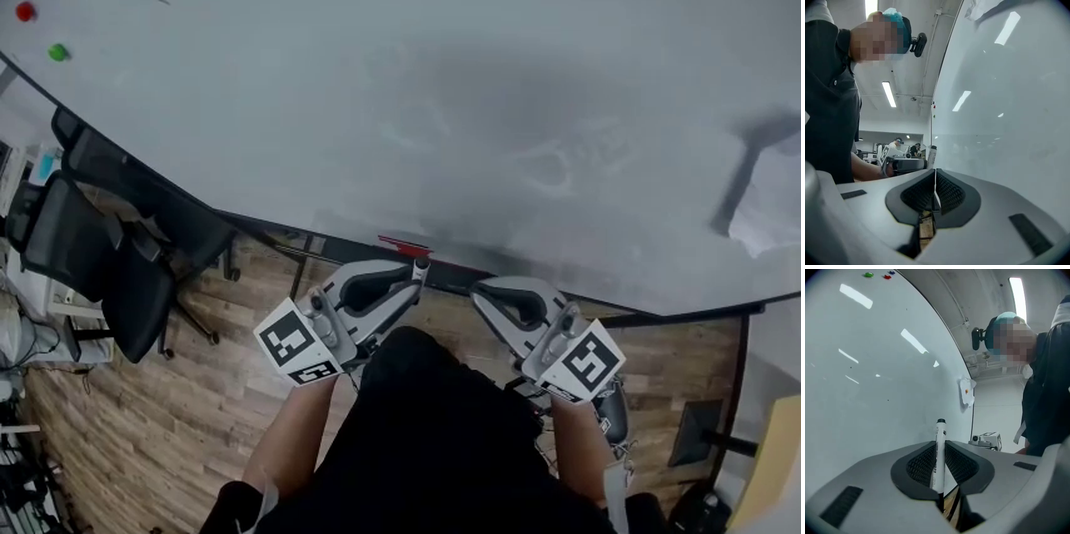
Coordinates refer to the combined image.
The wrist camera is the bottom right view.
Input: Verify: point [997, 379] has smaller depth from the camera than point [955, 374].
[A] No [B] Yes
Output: [A] No
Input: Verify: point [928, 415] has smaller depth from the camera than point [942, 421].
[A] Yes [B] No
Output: [B] No
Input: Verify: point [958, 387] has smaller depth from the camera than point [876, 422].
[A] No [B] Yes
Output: [A] No
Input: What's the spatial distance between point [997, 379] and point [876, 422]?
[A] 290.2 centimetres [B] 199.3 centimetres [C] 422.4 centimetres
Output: [A] 290.2 centimetres
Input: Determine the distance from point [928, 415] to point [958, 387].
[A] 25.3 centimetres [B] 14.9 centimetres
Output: [A] 25.3 centimetres
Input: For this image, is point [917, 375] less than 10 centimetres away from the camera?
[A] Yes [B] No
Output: [B] No
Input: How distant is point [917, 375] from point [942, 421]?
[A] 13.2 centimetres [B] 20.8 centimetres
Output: [A] 13.2 centimetres
